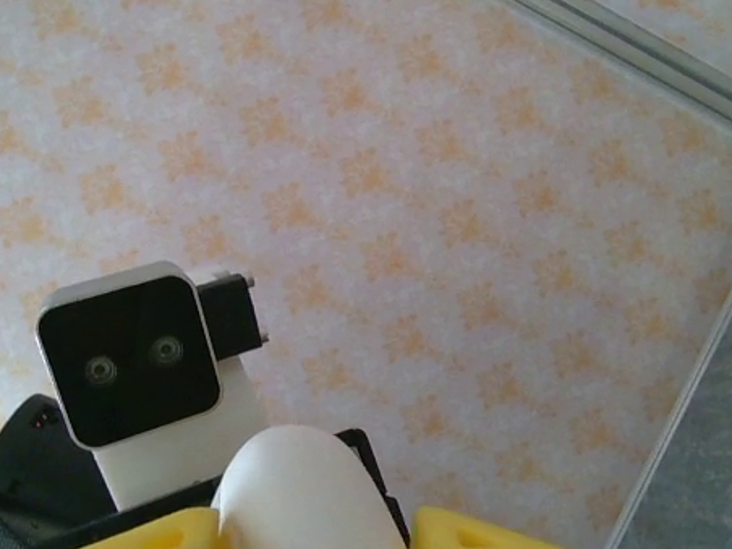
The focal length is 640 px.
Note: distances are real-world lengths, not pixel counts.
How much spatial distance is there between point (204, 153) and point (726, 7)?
53.6cm

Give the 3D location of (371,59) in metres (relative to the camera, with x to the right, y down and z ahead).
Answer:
(0.005, -0.237, 0.708)

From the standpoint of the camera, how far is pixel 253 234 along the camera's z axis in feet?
2.266

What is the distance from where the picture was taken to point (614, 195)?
751 mm

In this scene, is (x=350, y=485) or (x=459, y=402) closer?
(x=350, y=485)

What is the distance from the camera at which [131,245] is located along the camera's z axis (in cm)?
67.1

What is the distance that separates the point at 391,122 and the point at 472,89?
9.9cm

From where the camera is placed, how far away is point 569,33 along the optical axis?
0.732m

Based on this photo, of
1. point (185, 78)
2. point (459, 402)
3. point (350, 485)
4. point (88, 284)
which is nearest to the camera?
point (350, 485)

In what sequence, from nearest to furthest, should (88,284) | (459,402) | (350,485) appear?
(350,485), (88,284), (459,402)

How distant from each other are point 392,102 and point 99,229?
34.9 cm

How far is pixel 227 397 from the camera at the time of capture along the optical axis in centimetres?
17.9

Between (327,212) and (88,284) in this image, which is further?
(327,212)

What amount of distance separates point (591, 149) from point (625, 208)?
0.078 meters

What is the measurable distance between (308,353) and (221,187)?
20.7 cm

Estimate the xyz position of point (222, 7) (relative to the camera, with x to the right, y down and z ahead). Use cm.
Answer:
(-15.6, -28.8, 68.2)

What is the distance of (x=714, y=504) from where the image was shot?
57.6 cm

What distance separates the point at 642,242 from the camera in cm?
75.7

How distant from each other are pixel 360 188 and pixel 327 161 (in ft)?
0.153

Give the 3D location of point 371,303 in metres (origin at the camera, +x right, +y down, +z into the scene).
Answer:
(0.005, 0.033, 0.711)

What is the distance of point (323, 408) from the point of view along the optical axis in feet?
2.310

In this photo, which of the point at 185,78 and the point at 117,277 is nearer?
the point at 117,277

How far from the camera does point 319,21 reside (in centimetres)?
69.8
